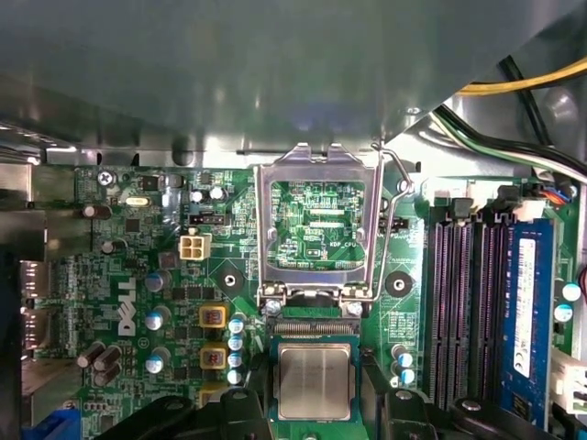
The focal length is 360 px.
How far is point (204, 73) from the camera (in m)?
0.073
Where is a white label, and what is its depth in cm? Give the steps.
Position in the image: (525, 302)
Endpoints: (521, 373), (528, 239)
Apparent size = √((528 − 521)² + (373 − 239)²) = 134 px
Real size ≈ 5.3 cm
Depth = focal length × real size ÷ apparent size = 360 × 5.3 ÷ 134 = 14.2 cm
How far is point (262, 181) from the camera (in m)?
0.138
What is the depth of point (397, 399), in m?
0.111
